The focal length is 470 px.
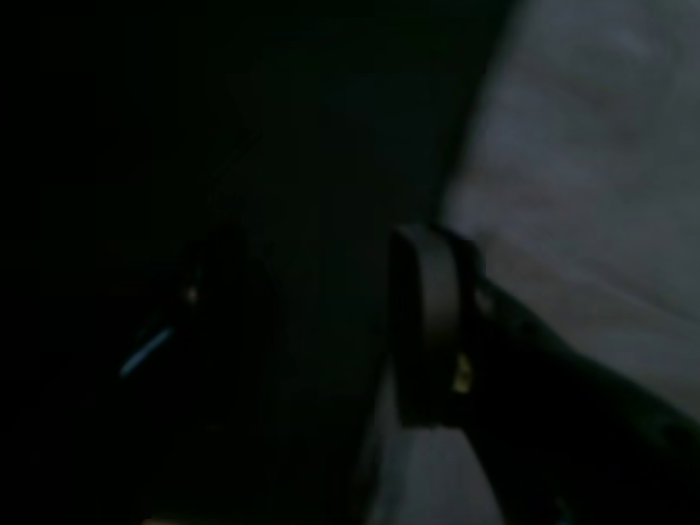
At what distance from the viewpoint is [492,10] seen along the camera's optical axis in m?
0.20

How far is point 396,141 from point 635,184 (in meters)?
0.10

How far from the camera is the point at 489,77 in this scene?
0.20m

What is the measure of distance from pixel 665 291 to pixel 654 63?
0.10 metres

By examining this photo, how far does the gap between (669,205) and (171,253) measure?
0.685 feet

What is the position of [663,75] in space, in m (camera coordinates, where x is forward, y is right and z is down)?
(0.206, 0.131, -0.078)

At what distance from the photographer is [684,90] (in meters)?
0.21

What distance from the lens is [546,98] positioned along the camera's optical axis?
199 millimetres

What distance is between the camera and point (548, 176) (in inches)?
7.91

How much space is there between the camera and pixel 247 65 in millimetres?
183

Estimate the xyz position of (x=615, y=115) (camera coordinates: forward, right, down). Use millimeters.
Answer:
(204, 110, -61)

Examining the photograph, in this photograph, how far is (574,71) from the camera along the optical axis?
0.20 meters

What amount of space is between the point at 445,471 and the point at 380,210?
0.373ft

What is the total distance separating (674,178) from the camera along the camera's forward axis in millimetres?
209

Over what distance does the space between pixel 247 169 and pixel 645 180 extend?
0.17 metres

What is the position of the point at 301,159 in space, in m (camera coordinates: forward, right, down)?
(0.187, -0.019, -0.040)

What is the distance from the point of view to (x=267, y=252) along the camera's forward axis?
0.19m

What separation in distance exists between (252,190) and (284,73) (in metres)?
0.05
